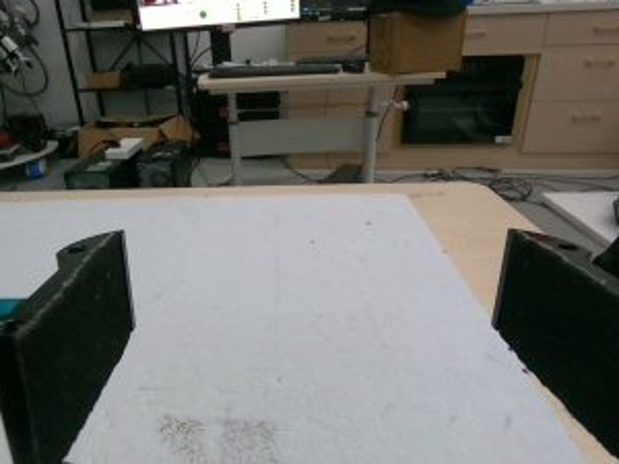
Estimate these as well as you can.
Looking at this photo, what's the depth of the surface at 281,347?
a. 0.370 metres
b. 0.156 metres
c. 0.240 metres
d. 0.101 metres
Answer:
c
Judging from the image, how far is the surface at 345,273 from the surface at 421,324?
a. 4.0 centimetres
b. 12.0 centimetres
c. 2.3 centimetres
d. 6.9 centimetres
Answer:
d
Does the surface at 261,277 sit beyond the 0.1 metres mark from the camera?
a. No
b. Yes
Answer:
b
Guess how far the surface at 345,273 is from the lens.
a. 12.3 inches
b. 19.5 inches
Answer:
a
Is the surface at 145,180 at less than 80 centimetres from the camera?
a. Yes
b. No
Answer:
b
